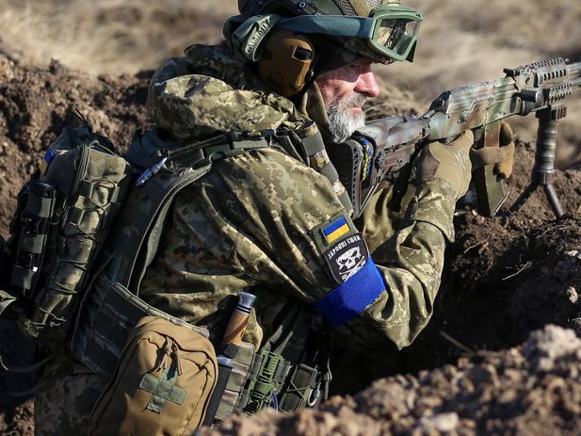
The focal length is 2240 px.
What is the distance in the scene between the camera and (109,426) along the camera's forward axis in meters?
6.20

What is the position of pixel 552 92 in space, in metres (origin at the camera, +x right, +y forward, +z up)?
(1.07, 9.14, 0.51)

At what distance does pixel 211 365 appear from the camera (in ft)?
20.8

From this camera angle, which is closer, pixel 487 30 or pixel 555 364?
pixel 555 364

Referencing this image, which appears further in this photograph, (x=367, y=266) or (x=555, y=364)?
(x=367, y=266)

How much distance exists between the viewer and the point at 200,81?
21.6 ft

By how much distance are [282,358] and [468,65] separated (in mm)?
8866

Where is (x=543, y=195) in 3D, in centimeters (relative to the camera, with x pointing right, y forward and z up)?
(109, 961, 10)

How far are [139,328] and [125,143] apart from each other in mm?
3931

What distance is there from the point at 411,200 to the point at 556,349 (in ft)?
7.75

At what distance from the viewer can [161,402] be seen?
20.2 ft

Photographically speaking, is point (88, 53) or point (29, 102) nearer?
point (29, 102)

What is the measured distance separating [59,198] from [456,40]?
10501 millimetres

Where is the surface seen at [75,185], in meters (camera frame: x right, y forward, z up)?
(-0.61, 6.46, 0.09)

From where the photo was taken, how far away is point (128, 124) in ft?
33.7

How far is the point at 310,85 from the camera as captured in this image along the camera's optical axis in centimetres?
708

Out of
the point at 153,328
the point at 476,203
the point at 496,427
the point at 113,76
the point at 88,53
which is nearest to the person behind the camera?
the point at 496,427

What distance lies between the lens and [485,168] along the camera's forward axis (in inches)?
342

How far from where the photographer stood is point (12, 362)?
30.3 feet

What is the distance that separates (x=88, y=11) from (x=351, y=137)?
853 centimetres

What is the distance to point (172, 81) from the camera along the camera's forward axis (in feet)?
21.5

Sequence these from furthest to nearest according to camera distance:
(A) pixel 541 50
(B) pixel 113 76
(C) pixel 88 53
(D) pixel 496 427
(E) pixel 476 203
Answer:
1. (A) pixel 541 50
2. (C) pixel 88 53
3. (B) pixel 113 76
4. (E) pixel 476 203
5. (D) pixel 496 427

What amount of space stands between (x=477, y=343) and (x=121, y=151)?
2.39 m
